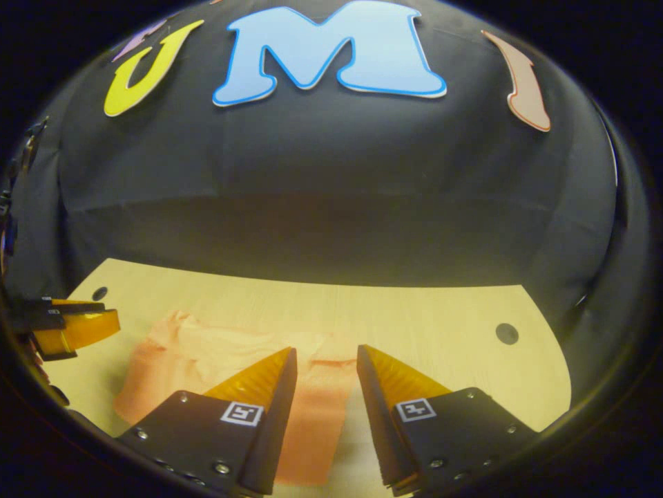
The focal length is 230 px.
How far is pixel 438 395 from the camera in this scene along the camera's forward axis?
2.88 inches

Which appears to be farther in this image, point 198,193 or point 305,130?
point 198,193

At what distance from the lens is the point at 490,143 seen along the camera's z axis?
24.2cm

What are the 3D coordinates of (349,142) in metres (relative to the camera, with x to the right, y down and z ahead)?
(0.026, -0.167, 0.274)

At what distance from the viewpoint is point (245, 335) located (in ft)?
0.92

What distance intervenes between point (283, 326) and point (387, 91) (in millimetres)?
417

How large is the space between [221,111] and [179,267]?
37.5cm

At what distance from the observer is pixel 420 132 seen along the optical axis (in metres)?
0.26

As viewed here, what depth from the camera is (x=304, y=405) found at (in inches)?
7.45

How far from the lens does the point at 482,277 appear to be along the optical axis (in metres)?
0.38

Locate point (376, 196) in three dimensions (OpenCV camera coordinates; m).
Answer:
(0.067, -0.087, 0.313)

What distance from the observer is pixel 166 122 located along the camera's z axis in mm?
248

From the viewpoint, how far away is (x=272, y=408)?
72 millimetres

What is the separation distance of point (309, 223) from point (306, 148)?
13.0 centimetres

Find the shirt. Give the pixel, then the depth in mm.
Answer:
(205, 360), 224 mm

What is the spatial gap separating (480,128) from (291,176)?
311 millimetres

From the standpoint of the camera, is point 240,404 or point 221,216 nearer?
point 240,404

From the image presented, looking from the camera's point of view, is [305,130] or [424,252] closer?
[305,130]
